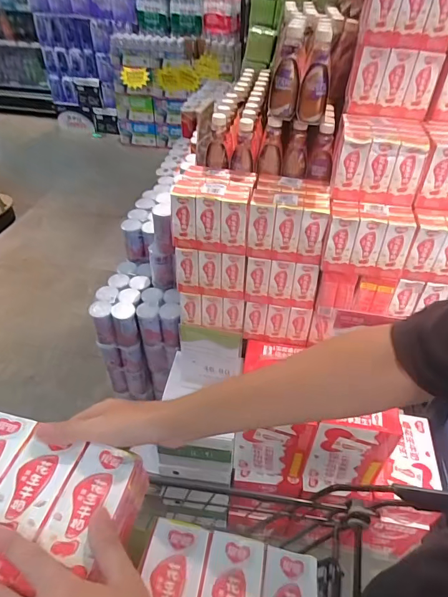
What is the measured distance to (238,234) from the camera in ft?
2.864

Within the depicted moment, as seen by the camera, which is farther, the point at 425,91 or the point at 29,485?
the point at 425,91

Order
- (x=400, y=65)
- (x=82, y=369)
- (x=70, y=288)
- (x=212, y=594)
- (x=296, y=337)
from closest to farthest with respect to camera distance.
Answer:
(x=212, y=594)
(x=400, y=65)
(x=296, y=337)
(x=82, y=369)
(x=70, y=288)

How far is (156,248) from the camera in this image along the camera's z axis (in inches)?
43.82

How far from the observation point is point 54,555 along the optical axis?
32.2 cm

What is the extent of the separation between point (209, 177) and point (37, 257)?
1705 millimetres

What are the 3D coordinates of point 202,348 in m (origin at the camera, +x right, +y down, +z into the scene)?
(-0.051, 0.122, 0.955)

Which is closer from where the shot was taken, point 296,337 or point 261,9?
point 296,337

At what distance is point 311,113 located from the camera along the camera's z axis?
2.787 ft

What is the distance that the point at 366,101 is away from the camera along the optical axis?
0.871 m

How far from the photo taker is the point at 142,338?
120.4cm

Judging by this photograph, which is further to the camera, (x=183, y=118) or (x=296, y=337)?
(x=183, y=118)

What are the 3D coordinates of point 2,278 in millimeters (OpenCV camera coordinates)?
(-1180, -108, 2157)

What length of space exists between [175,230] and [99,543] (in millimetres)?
676

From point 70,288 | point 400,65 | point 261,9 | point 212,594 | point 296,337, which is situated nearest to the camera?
point 212,594

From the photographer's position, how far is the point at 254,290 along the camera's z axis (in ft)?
3.181

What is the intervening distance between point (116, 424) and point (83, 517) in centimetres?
8.1

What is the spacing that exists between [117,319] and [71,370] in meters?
0.764

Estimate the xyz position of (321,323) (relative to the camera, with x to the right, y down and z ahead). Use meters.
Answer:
(0.249, 0.064, 0.996)

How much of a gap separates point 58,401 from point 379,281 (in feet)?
4.480

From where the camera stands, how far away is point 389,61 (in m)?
0.807

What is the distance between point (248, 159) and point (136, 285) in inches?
20.48

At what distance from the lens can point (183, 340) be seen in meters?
0.946
